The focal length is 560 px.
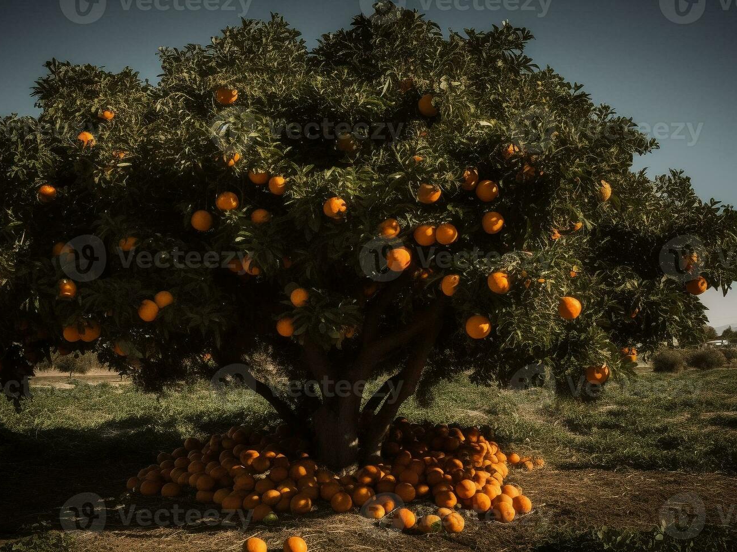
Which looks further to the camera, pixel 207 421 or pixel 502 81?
pixel 207 421

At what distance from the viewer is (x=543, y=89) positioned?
244 inches

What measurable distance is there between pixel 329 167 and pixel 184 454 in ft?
15.0

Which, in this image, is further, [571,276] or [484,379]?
[484,379]

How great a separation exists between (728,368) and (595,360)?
24266 millimetres

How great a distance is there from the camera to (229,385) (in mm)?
9642

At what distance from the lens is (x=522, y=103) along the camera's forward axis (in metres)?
5.87

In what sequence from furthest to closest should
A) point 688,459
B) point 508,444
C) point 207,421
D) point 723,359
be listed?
point 723,359
point 207,421
point 508,444
point 688,459

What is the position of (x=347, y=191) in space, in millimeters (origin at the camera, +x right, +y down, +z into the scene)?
(-178, -711, 4724)

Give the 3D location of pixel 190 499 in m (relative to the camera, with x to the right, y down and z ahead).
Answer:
(-2.07, 2.59, 6.45)

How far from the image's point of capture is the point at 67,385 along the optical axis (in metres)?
22.4

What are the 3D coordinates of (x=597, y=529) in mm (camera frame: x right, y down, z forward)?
(2007, 2229, 5067)

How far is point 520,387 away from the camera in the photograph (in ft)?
29.1

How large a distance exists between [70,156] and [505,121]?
437 centimetres

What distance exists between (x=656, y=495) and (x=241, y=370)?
5.20m

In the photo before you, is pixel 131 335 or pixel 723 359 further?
pixel 723 359

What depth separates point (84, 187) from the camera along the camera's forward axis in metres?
5.55

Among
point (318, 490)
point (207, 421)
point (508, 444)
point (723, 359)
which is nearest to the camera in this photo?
point (318, 490)

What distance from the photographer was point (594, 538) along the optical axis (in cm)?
456

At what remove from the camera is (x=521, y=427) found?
11304 mm

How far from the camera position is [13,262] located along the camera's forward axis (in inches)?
196

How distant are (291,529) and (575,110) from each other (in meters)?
5.46

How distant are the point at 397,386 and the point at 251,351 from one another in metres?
2.58
